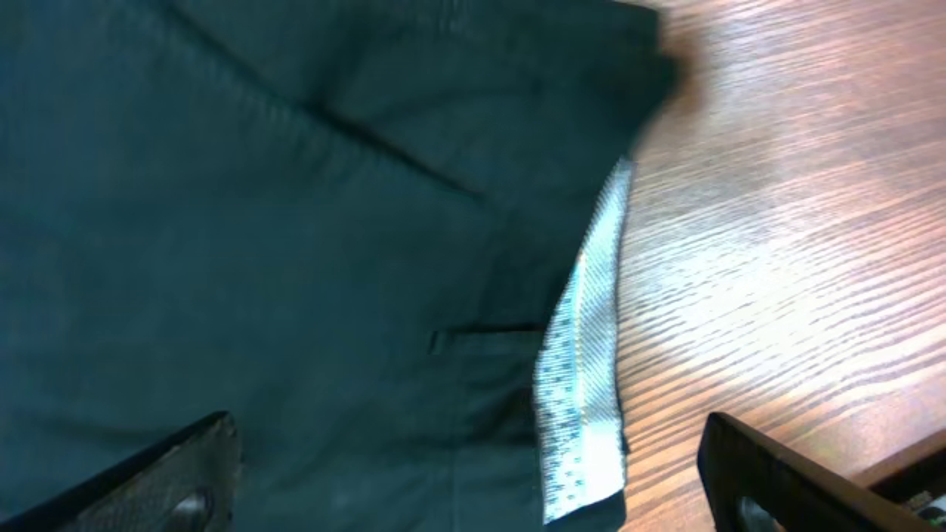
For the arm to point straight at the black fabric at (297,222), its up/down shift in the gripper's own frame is 0.5 cm up.
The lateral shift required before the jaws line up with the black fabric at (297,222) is 6.9 cm to the left.
